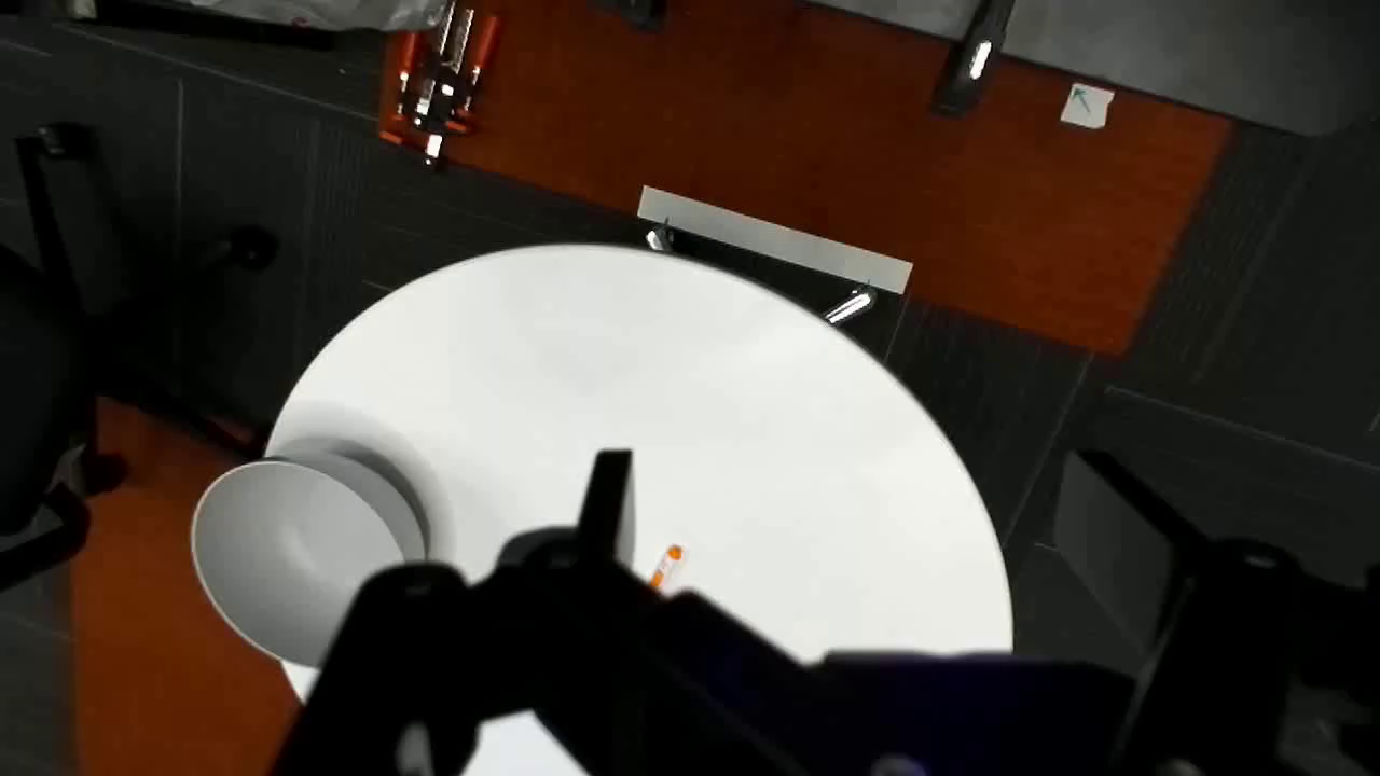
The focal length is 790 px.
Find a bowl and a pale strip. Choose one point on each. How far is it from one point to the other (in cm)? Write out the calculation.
Bowl: at (291, 555), depth ~ 61.4 cm
Pale strip: at (777, 240), depth ~ 129.0 cm
Gap in the image plane ~ 58.3 cm
Depth gap = 129.0 - 61.4 = 67.6 cm
Straight-line distance = sqrt(gap in the image plane**2 + depth gap**2) = sqrt(58.3**2 + 67.6**2) = 89.3 cm
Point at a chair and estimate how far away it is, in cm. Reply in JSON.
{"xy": [38, 399], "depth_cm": 101.5}
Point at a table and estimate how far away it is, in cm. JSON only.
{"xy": [810, 484], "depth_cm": 55.3}
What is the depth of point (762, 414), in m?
0.544
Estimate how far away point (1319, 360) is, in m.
1.258
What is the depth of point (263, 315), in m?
1.523
